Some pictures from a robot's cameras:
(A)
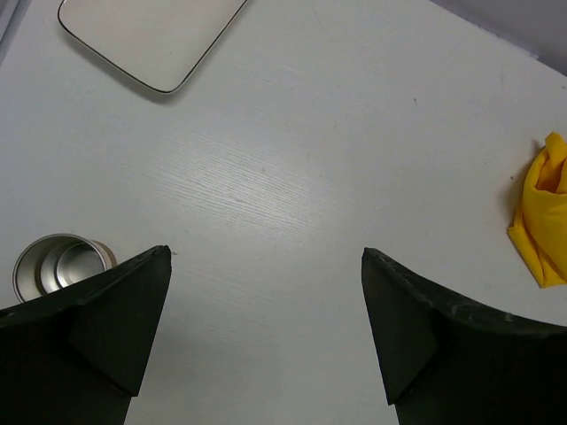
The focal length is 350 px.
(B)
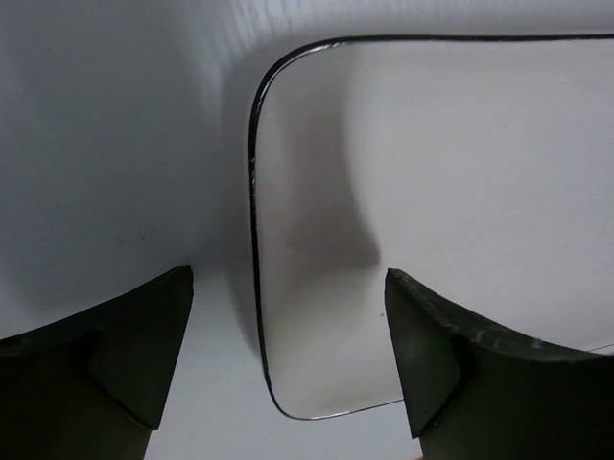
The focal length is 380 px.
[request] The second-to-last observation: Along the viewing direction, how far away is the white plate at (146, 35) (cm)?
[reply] ~43.1cm.
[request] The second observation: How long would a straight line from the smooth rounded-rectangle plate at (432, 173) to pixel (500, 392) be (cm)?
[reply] ~10.9cm.
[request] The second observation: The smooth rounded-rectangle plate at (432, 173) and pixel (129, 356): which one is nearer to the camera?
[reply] Pixel (129, 356).
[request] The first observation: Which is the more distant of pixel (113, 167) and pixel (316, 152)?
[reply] Pixel (316, 152).
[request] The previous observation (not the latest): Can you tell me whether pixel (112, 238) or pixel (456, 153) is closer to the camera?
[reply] Pixel (112, 238).
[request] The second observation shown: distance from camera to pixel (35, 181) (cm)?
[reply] ~11.9cm.
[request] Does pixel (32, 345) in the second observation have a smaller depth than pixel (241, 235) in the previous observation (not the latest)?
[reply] Yes.
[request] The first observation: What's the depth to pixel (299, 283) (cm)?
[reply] ~45.5cm.
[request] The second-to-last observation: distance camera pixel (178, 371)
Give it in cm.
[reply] ~41.2cm.
